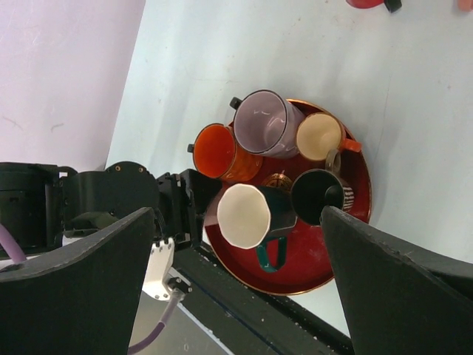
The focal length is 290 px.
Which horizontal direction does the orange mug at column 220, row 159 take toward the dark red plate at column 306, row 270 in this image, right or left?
Right
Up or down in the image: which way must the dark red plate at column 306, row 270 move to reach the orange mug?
Up
